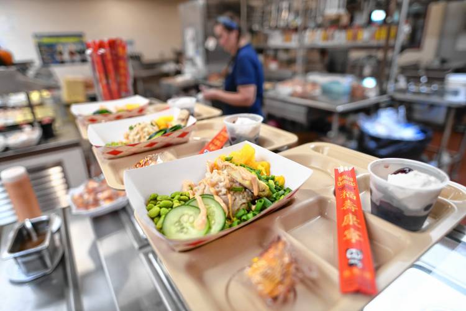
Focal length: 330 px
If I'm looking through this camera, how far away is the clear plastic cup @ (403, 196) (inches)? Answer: ~11.1 inches.
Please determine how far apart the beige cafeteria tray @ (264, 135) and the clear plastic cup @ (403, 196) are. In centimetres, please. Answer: ~26.2 centimetres.
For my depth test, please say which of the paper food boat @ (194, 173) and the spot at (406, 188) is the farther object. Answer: The paper food boat @ (194, 173).
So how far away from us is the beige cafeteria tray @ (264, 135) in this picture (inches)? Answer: ~20.3 inches.
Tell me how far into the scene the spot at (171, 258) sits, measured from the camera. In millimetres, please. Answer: ~267 millimetres.
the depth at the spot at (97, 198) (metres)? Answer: ~0.587 metres.
